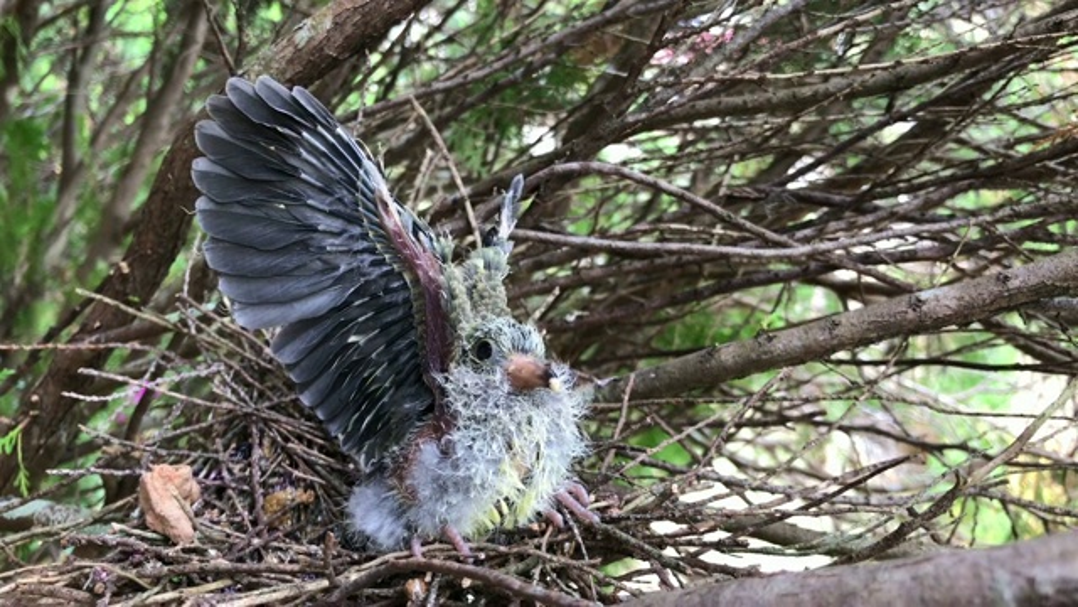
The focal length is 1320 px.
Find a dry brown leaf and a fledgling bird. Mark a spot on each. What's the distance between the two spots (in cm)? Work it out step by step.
Dry brown leaf: pixel (169, 501), depth ≈ 50.9 cm
Fledgling bird: pixel (384, 324), depth ≈ 52.4 cm
Gap in the image plane ≈ 10.6 cm
Depth gap = 52.4 - 50.9 = 1.5 cm
Total distance = √(gap in the image plane² + depth gap²) = √(10.6² + 1.5²) = 10.7 cm
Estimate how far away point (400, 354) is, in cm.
53.0
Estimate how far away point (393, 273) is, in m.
0.513
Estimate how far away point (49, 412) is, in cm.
64.8
